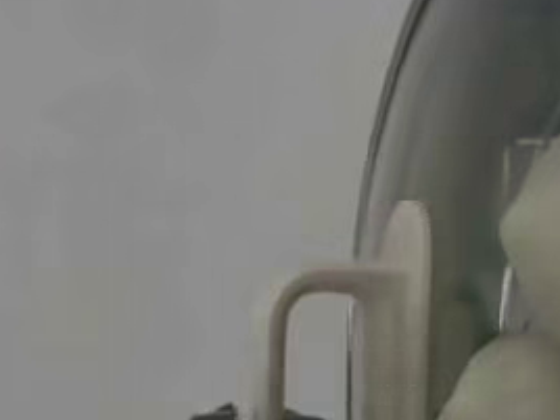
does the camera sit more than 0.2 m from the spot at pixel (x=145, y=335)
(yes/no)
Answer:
yes
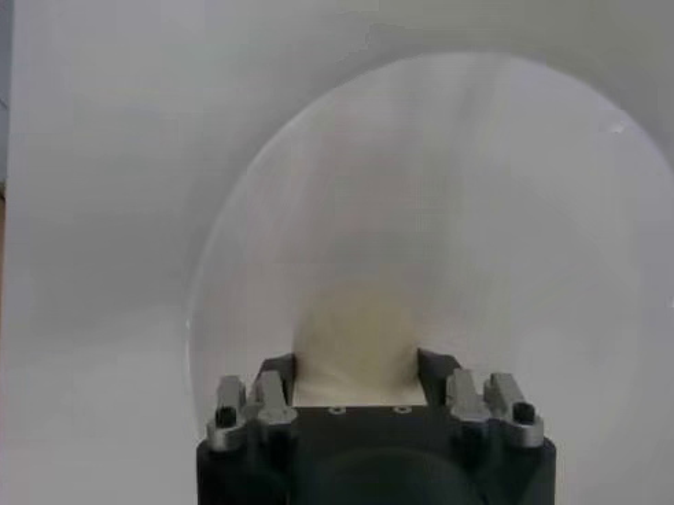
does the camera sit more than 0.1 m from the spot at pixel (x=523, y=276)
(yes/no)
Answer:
yes
